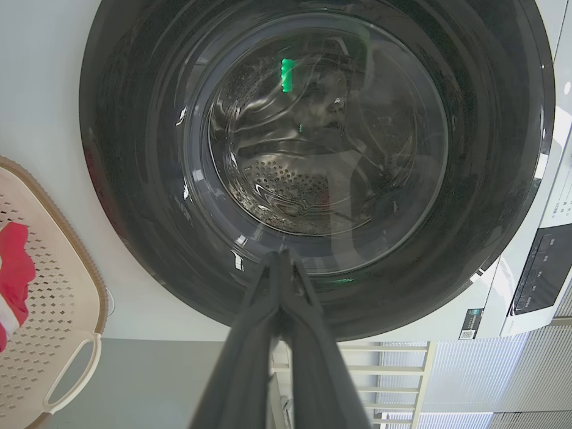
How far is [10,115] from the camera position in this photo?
0.327 m

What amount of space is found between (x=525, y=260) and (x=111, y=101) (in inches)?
19.02

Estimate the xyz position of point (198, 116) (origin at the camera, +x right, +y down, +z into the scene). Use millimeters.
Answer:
(-94, -105, 320)

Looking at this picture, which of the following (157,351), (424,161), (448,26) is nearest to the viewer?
(448,26)

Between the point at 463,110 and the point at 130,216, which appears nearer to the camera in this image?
the point at 463,110

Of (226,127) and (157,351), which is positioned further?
(157,351)

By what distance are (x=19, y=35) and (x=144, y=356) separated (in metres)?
0.684

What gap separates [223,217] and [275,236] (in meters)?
0.072

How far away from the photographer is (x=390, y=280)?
35.4 cm

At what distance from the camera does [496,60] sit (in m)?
0.242

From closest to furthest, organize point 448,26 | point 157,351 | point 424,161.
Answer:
point 448,26 < point 424,161 < point 157,351

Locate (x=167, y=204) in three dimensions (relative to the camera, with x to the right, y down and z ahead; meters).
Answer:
(-0.130, -0.011, 0.329)

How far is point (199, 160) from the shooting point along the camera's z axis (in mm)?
351

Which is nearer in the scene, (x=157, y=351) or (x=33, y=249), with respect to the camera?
(x=33, y=249)

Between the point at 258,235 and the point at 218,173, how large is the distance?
0.097 m

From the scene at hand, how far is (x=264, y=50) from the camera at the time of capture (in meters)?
0.284

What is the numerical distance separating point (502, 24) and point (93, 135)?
0.376 meters

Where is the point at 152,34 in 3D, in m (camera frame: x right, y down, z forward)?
(-0.110, -0.149, 0.240)

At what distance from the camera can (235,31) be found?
0.864 ft

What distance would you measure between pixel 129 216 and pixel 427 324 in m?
0.408

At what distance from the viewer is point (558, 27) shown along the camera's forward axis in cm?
24.1

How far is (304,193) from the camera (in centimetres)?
36.8

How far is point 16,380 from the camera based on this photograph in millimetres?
356
